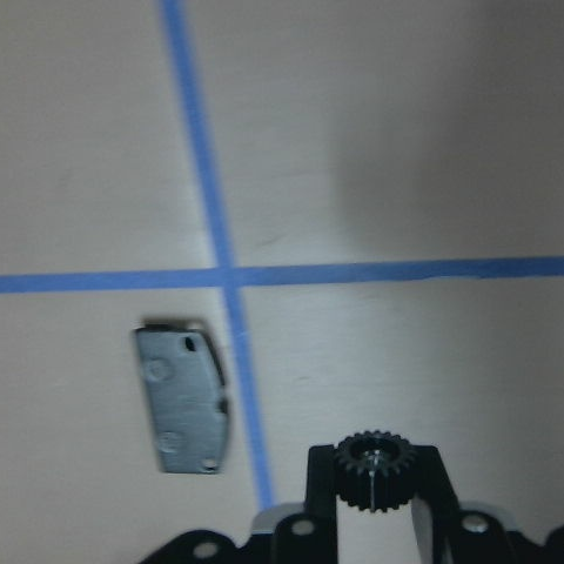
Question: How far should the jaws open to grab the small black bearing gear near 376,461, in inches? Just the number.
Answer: 0.8

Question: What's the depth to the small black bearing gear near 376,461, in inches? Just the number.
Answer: 6.0

